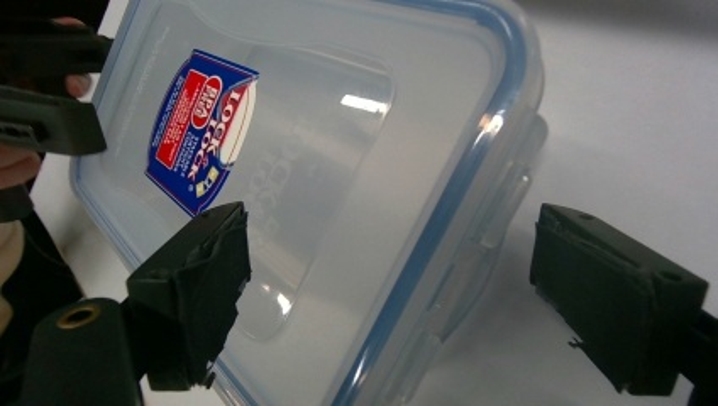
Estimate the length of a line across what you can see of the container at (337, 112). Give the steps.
Physical span ~ 18.8 cm
Edge pixels: (85, 203), (519, 203)
Span in pixels = 519 - 85 = 434 px
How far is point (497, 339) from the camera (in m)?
0.132
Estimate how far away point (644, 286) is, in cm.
6.1
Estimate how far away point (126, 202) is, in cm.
15.0
